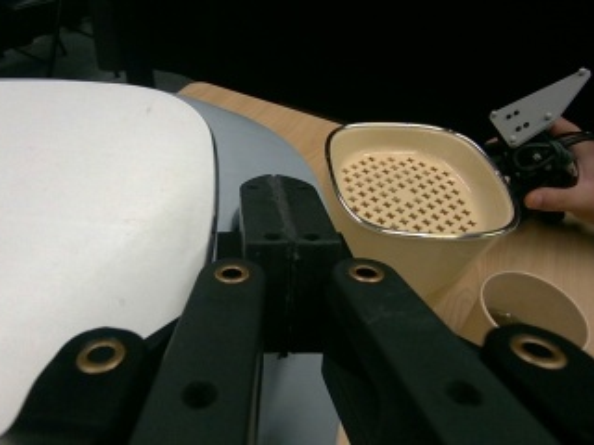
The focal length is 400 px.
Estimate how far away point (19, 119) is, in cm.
14.9
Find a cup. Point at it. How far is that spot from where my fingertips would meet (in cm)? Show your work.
Where the fingertips would meet: at (282, 229), depth: about 11.2 cm
Cup: at (520, 299), depth: about 32.6 cm
Ahead = object depth - fingertip depth = 32.6 - 11.2 = 21.4 cm
Right of the fingertips: about 21.3 cm
Down from the fingertips: about 6.0 cm
Distance = sqrt(ahead^2 + right^2 + down^2) = sqrt(21.4^2 + 21.3^2 + 6.0^2) = 30.8 cm
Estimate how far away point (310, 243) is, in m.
0.085
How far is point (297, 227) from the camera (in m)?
0.092
